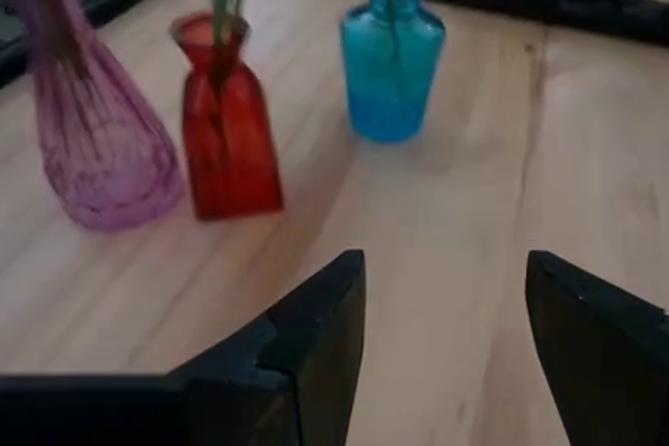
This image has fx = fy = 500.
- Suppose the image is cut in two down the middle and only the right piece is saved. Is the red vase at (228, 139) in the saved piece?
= no
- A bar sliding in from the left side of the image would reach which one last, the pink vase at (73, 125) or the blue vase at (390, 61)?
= the blue vase
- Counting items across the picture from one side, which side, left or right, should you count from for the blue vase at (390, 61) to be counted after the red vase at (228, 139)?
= left
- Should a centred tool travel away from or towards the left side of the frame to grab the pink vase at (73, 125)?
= towards
